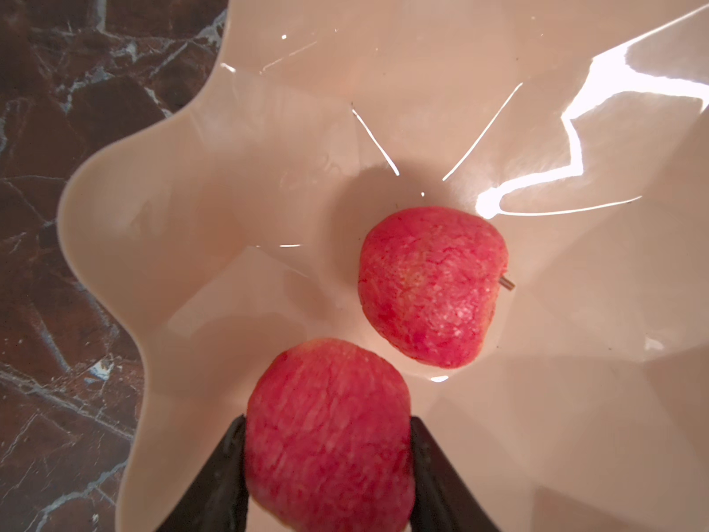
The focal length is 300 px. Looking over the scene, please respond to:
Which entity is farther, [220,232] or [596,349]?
[596,349]

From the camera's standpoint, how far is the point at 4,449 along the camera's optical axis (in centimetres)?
14.3

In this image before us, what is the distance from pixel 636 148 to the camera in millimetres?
124

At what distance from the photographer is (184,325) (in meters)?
0.10

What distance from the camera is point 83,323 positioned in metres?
0.14

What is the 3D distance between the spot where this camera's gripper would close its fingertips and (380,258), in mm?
57

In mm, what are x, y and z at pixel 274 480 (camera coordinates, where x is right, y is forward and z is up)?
(-19, 70, -48)

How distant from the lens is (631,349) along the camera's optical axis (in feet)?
0.47

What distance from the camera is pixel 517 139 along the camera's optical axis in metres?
0.13

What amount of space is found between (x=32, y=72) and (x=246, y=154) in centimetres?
12.6

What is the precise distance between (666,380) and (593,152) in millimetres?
94

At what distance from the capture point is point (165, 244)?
0.09 m

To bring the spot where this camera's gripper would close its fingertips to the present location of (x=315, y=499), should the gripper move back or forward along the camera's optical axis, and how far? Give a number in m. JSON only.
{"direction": "back", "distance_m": 0.026}

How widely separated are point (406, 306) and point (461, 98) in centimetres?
8.4

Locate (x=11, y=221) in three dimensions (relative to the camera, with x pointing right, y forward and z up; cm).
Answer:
(-17.0, 13.3, 2.1)

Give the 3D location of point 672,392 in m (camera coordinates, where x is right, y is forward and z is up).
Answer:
(0.130, 0.134, -0.048)

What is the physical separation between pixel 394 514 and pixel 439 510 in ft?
0.05

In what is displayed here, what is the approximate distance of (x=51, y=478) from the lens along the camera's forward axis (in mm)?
147

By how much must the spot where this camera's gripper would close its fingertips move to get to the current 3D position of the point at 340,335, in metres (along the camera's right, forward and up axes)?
(0.001, 0.051, 0.019)

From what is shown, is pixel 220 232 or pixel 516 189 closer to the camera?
pixel 220 232

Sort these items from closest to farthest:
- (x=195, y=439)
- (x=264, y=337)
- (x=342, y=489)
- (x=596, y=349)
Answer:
(x=342, y=489)
(x=195, y=439)
(x=264, y=337)
(x=596, y=349)

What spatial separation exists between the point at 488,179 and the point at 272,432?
130 mm

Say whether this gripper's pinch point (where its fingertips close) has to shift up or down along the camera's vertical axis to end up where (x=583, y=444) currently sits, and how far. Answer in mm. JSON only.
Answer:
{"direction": "down", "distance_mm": 23}

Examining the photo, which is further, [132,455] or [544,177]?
[544,177]

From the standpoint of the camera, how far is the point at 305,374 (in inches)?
3.19

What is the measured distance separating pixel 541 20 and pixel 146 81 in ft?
0.54

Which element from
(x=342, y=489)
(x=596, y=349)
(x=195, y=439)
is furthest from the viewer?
(x=596, y=349)
